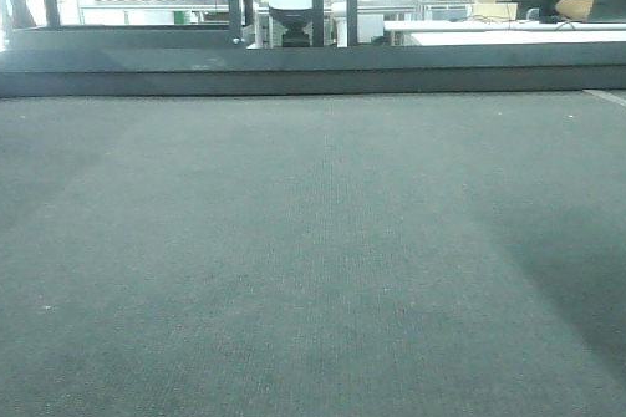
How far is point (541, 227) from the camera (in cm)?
51.2
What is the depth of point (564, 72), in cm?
103.5
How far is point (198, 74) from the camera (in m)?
1.064
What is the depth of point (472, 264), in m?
0.442
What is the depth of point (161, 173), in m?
0.689
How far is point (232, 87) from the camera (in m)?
1.073
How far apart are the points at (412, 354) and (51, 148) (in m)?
0.647
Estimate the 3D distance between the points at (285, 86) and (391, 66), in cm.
18.6
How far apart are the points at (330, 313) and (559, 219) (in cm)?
26.0
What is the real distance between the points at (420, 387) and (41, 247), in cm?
34.9
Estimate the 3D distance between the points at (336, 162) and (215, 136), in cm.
20.7
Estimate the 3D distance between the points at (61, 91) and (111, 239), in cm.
72.3
